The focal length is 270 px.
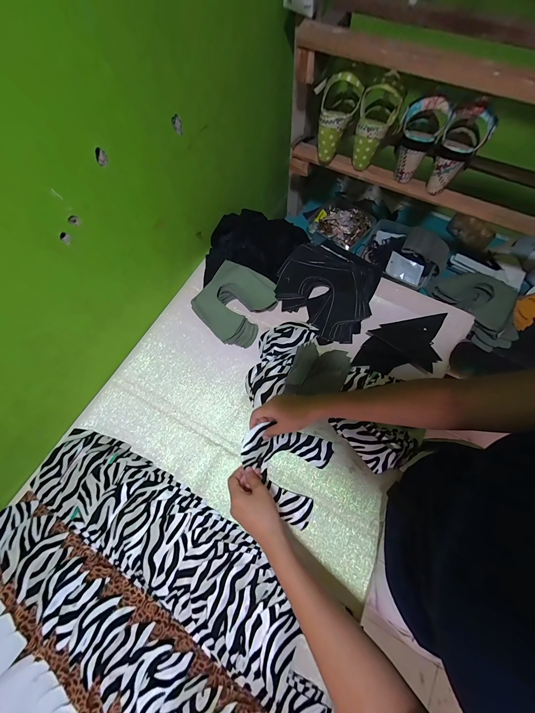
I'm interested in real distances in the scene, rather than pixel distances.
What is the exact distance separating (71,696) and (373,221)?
3.826ft

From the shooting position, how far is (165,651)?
0.402m

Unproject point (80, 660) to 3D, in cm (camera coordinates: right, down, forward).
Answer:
(-27.7, 45.0, 39.6)

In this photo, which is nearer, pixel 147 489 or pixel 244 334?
pixel 147 489

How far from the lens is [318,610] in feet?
0.991

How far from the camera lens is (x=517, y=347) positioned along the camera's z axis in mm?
704

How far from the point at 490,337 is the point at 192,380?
2.517 feet

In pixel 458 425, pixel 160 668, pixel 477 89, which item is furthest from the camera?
pixel 477 89

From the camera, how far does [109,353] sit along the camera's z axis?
538 millimetres

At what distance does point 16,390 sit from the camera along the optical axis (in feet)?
1.319

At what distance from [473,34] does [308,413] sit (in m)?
0.769

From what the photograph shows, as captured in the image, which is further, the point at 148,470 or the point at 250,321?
the point at 250,321

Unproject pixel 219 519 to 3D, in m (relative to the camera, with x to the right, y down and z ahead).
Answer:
(-0.083, 0.283, 0.464)

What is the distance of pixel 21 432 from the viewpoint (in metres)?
0.451

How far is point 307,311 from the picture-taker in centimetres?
61.1

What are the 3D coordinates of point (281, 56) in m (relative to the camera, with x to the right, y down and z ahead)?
(0.031, -0.646, 0.575)

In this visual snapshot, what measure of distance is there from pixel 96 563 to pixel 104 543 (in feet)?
0.098

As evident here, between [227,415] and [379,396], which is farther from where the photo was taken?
[227,415]

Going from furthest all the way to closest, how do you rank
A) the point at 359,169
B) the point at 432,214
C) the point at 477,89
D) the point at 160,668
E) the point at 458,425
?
the point at 432,214 > the point at 359,169 > the point at 477,89 > the point at 160,668 > the point at 458,425

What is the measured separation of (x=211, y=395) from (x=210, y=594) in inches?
12.73

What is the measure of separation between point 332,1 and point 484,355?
86.8 cm

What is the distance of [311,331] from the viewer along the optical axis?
59.1 centimetres

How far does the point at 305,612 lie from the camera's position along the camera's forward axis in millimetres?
304
